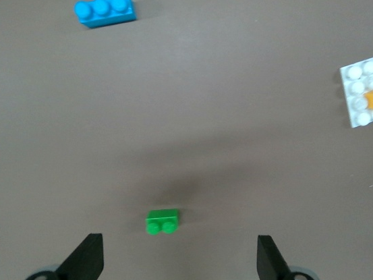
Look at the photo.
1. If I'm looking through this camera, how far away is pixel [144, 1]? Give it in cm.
49.1 centimetres
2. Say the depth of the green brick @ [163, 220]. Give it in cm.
53.6 centimetres
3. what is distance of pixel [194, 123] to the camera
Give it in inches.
21.1 inches
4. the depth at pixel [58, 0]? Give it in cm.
49.2 centimetres
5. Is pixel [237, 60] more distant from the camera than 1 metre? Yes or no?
no
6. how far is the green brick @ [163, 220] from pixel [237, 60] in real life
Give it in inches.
14.0 inches
